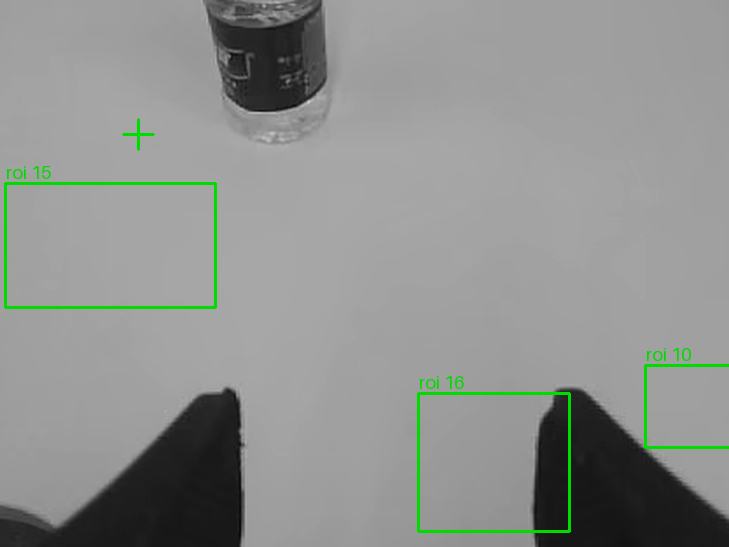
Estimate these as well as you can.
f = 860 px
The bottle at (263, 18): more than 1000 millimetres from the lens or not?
No

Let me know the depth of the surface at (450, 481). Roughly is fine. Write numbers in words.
Three hundred fifty-eight millimetres

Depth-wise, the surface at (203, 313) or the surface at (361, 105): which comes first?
The surface at (203, 313)

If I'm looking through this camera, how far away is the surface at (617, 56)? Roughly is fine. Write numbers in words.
Five hundred twenty-one millimetres

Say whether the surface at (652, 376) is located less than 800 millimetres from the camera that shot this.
Yes

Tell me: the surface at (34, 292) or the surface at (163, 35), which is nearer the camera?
The surface at (34, 292)

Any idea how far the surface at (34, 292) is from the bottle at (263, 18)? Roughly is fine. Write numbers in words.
One hundred sixty-seven millimetres

